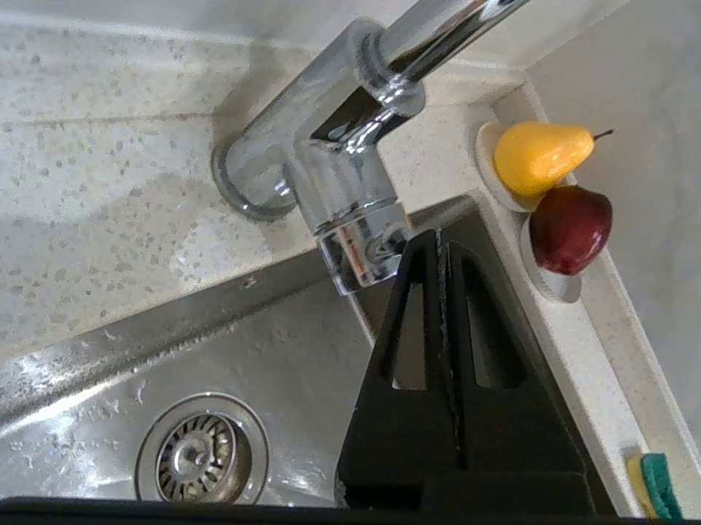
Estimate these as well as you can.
farther-by the spot at (310, 442) vs the spot at (283, 253): 219 mm
closer to camera (the spot at (252, 488) vs the spot at (238, 272)): the spot at (238, 272)
farther object (the spot at (158, 165) | the spot at (534, 290)): the spot at (534, 290)
the spot at (686, 210) depth from viewpoint: 459 mm
straight-line distance the spot at (283, 253) to the spot at (534, 290): 307 mm
